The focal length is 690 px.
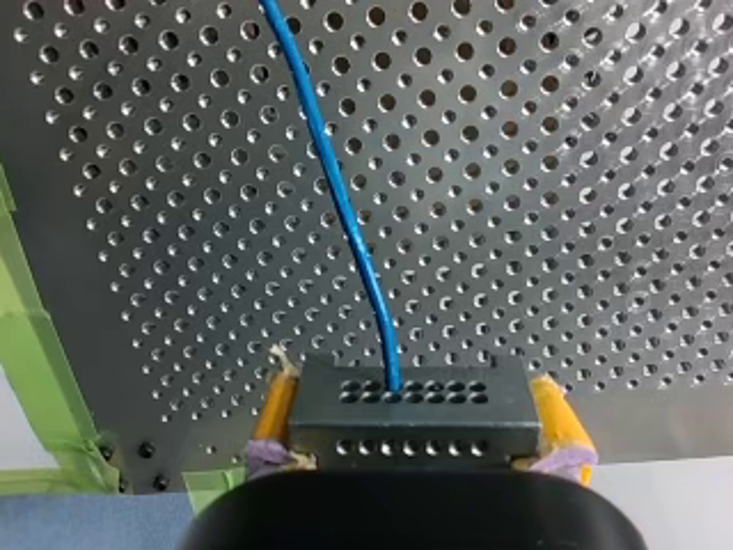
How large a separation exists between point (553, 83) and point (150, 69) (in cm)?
19.8

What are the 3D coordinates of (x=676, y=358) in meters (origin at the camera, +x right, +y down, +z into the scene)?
(0.189, 0.051, 0.410)

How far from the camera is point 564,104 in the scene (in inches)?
13.48

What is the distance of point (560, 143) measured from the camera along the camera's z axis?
0.351m

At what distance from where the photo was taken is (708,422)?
1.422 feet

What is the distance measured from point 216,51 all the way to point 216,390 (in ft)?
0.696

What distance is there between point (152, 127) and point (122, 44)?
0.042m

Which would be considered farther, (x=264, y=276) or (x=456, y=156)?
(x=264, y=276)

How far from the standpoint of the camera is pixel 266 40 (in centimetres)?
33.7

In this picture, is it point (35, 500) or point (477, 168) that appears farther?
point (35, 500)

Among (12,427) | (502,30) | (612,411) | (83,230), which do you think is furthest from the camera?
(12,427)

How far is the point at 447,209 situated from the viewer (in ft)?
1.224

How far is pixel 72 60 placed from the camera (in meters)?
0.349

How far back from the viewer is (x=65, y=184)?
38.2 cm

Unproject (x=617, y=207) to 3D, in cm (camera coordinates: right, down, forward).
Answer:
(13.5, -3.6, 36.6)

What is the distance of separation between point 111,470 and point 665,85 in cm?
42.0

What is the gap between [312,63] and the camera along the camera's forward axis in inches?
13.41
